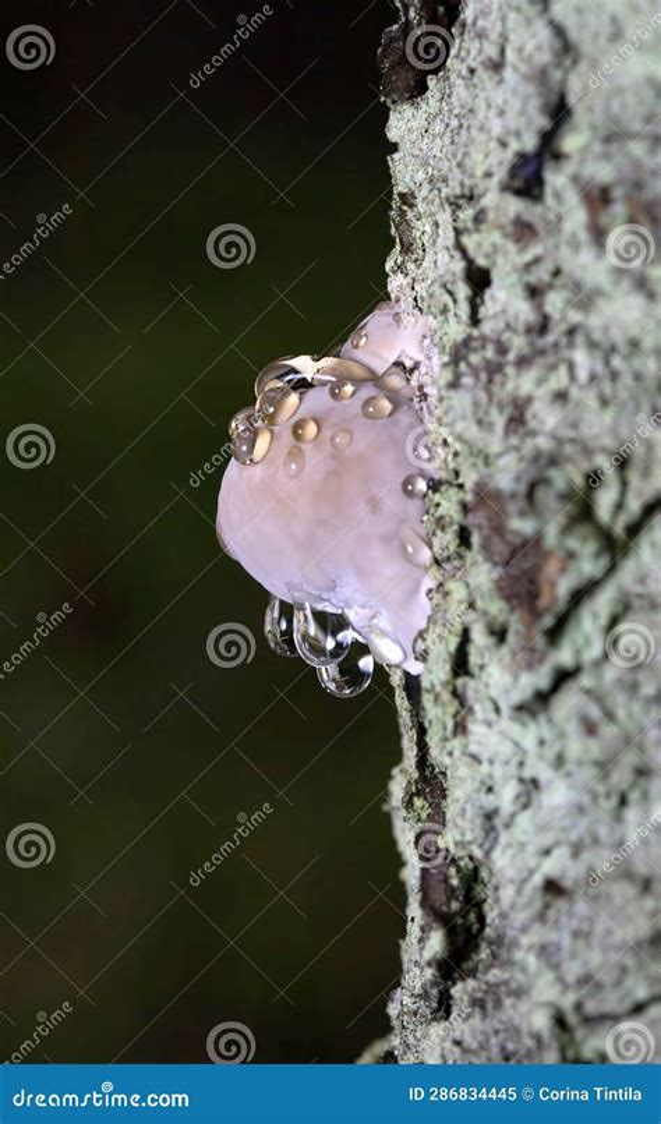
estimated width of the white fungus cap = 2.5cm
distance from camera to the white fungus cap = 20.7cm
